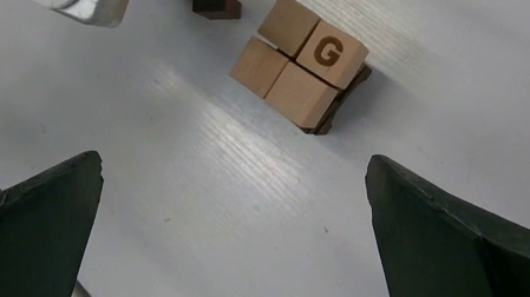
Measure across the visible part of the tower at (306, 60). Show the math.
Physical size: about 6.0 cm
Edges: (273, 107), (332, 26)
Apparent size = sqrt((332 - 273)^2 + (107 - 26)^2) = 100 px
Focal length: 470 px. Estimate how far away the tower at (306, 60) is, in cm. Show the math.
Distance = focal length * physical size / apparent size = 470 * 6.0 / 100 = 28.2 cm
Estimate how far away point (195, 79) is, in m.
0.394
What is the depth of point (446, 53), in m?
0.318
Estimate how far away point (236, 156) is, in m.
0.375
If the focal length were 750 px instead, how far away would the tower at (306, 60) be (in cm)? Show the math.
Distance = focal length * physical size / apparent size = 750 * 6.0 / 100 = 45.0 cm
